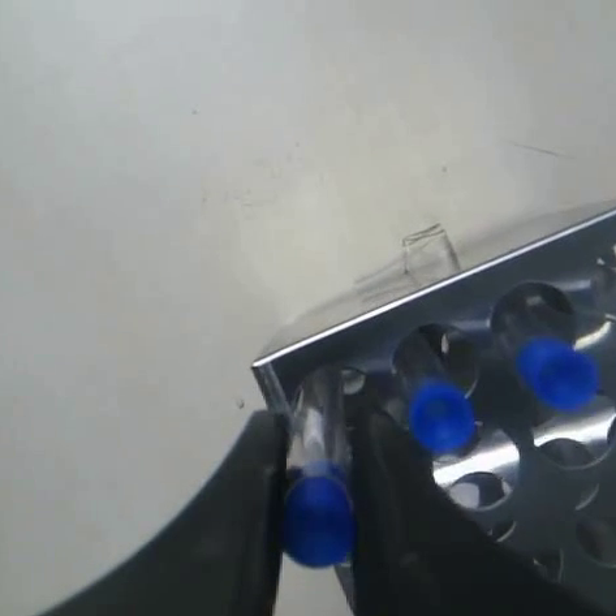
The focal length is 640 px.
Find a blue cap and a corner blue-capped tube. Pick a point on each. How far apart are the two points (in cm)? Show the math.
Blue cap: at (558, 374), depth ≈ 11.9 cm
Corner blue-capped tube: at (439, 413), depth ≈ 12.1 cm
Gap in the image plane ≈ 2.3 cm
Depth gap = 12.1 - 11.9 = 0.2 cm
Distance = √(gap in the image plane² + depth gap²) = √(2.3² + 0.2²) = 2.3 cm
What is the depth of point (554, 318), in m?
0.156
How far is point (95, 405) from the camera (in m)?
0.240
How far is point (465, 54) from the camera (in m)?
0.241
